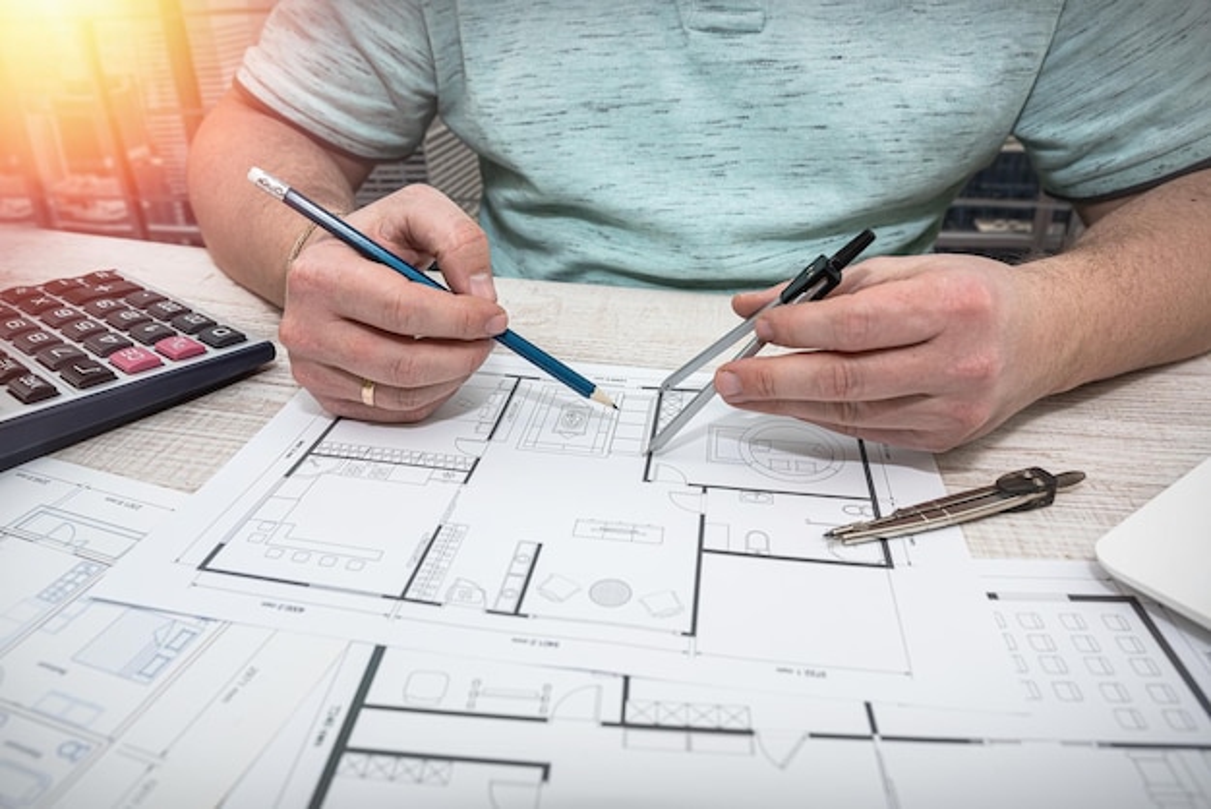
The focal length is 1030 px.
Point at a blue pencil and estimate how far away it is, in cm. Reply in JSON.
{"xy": [422, 279], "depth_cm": 42.8}
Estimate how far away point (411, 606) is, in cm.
34.1
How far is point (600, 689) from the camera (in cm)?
31.2
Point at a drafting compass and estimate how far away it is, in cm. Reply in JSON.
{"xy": [962, 506], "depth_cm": 38.1}
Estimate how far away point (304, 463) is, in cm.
41.7
